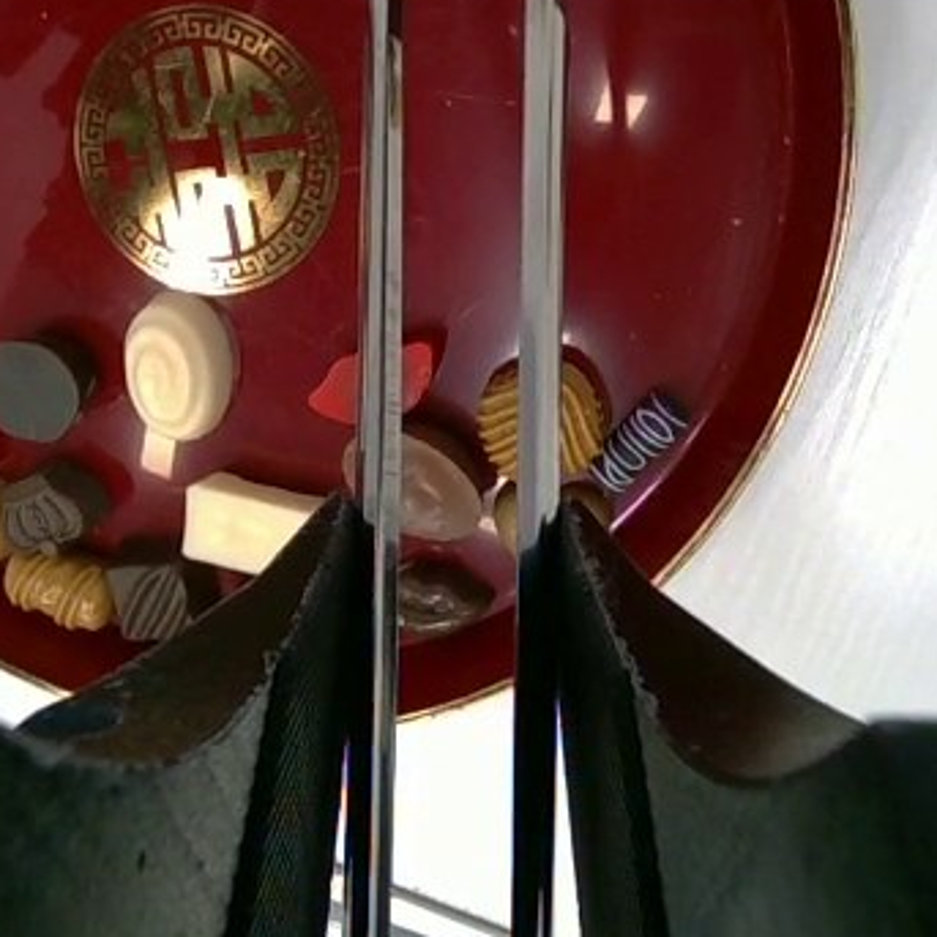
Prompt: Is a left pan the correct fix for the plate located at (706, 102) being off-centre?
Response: no

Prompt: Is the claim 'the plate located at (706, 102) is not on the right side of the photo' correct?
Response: no

